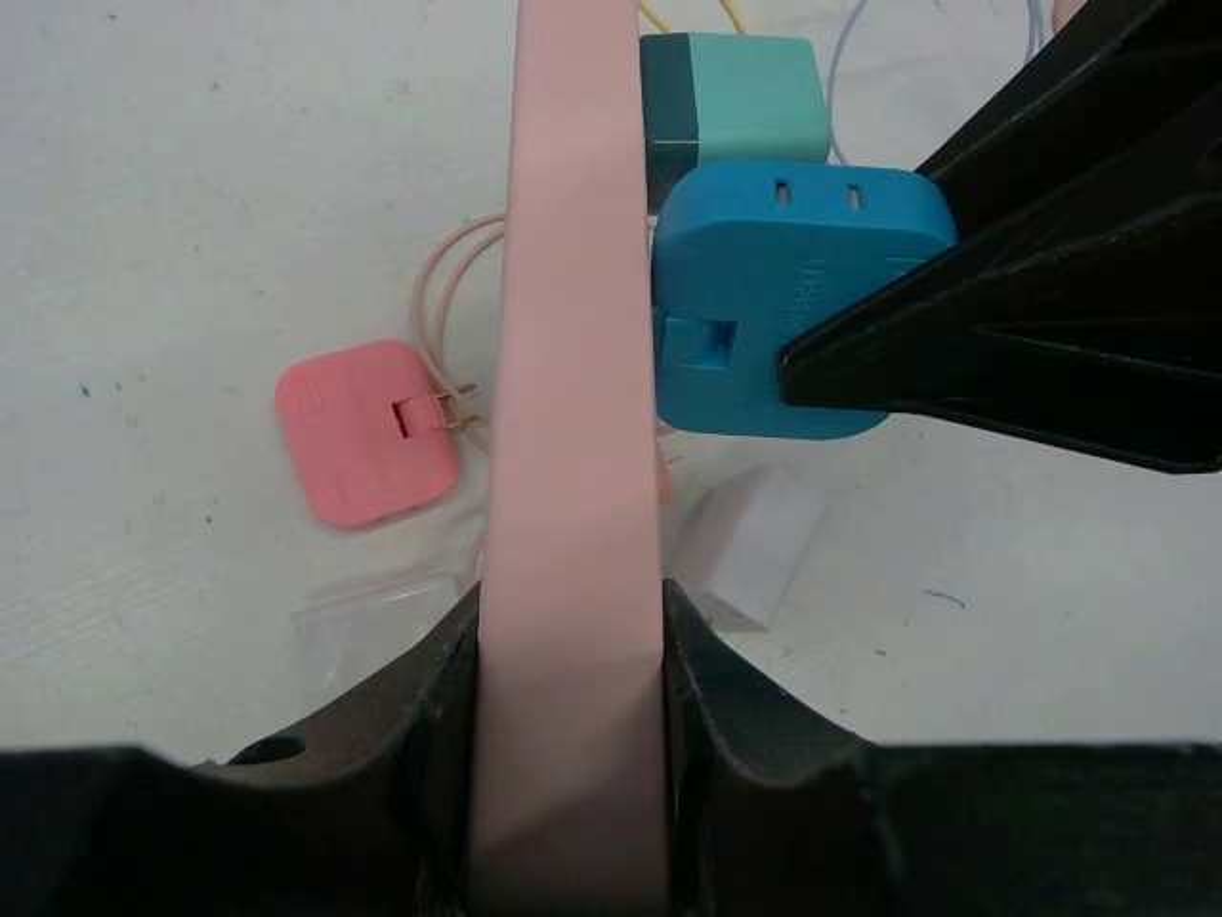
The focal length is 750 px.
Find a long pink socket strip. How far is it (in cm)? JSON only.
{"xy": [569, 744], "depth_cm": 10.0}
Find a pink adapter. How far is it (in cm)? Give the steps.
Pixel: (363, 419)
Endpoints: (341, 353), (395, 514)
Size in pixels = √((395 − 341)² + (514 − 353)²) = 170 px
True size ≈ 6.4 cm
Depth = focal length × true size ÷ size in pixels = 750 × 6.4 ÷ 170 = 28.2 cm
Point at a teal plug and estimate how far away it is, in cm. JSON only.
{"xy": [728, 96], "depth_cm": 17.2}
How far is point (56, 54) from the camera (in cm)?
28.5
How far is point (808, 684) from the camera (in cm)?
32.1
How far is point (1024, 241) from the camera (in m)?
0.116
